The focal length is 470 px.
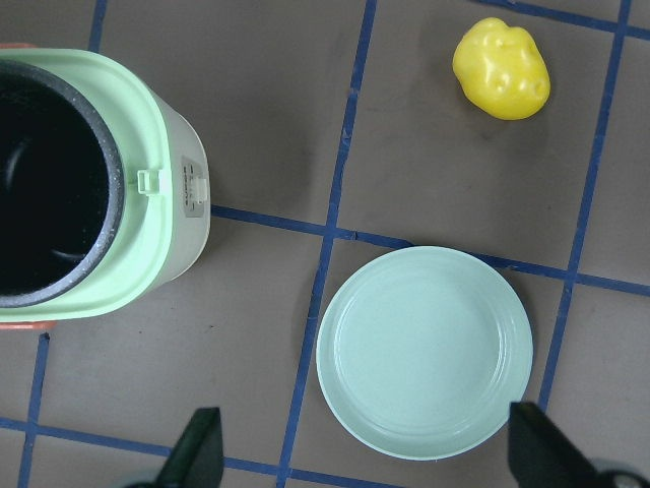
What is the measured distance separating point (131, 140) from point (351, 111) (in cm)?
23.0

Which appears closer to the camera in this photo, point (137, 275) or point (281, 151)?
point (137, 275)

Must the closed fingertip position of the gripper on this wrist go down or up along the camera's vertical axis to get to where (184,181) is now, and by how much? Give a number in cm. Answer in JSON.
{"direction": "up", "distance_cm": 9.7}

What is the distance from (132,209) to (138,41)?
23.9 cm

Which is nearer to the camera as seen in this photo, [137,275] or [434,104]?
[137,275]

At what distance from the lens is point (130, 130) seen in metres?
0.254

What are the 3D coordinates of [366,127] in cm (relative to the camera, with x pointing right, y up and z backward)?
(3.2, 10.5, -43.6)

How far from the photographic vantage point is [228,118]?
43.3 centimetres

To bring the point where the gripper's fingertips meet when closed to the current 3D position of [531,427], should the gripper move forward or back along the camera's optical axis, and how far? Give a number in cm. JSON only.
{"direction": "back", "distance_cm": 2.9}

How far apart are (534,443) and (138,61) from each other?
43.5cm

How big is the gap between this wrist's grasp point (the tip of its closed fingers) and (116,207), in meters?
0.177

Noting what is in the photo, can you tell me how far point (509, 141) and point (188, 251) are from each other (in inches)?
12.03

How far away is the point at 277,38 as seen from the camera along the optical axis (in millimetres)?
427

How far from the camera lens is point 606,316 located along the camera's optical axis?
0.456 m

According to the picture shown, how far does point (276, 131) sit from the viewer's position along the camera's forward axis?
435mm

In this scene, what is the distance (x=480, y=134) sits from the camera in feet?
1.440

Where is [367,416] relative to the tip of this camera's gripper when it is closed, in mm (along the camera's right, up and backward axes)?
(24, -108, -291)

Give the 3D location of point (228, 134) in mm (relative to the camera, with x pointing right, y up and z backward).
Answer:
(-95, 98, -434)

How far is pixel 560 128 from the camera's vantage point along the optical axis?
0.440 metres

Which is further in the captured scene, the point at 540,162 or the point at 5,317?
the point at 540,162

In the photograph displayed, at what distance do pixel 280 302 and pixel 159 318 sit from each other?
0.116m

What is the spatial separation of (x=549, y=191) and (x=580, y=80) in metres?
0.106

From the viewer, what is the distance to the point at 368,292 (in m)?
0.439

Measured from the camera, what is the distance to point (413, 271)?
1.440 feet

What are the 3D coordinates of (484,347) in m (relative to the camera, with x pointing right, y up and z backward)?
(0.147, -0.102, -0.450)
